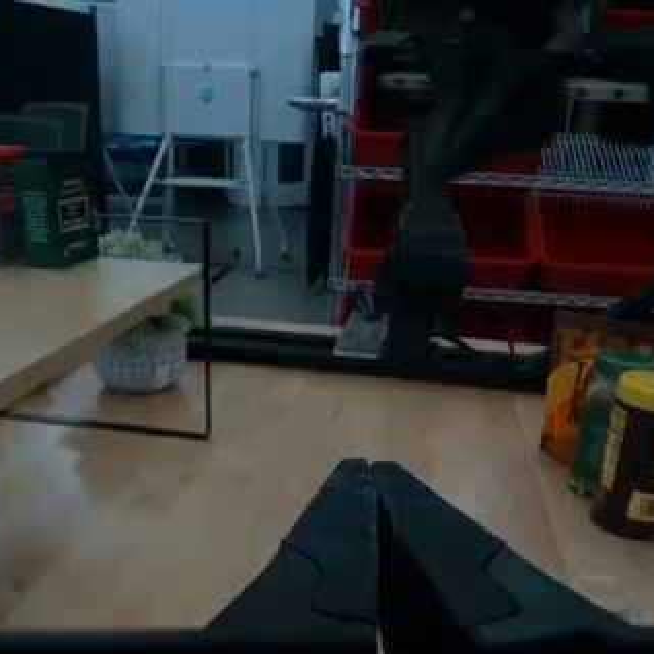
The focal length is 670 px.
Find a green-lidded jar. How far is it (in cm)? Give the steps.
Position in the image: (620, 360)
Endpoints: (567, 485), (633, 352)
Span in the image = sqrt((633 - 567)^2 + (485 - 352)^2) = 148 px
Actual span ≈ 11.4 cm
Distance from the camera = focal length * actual span / span in the image = 670 * 11.4 / 148 = 51.6 cm
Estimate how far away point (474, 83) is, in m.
0.374
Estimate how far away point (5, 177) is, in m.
0.453
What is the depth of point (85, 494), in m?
0.474
